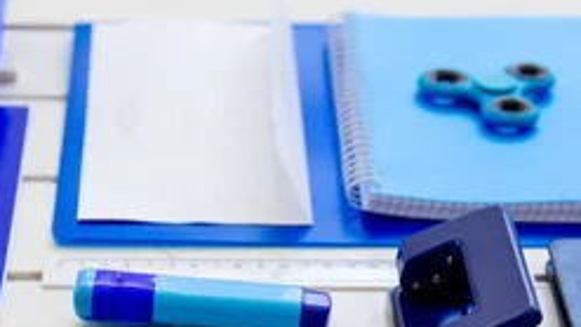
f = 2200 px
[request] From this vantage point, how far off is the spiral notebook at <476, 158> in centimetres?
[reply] 103
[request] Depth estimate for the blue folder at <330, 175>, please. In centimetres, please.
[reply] 104
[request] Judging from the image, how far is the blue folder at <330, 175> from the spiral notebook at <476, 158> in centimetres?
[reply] 7
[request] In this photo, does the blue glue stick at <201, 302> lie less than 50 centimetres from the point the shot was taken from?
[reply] nope
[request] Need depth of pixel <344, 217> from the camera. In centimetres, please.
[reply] 101
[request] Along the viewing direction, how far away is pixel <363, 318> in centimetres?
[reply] 95
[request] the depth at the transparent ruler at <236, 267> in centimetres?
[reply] 98
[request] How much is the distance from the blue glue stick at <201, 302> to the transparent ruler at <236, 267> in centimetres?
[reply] 5
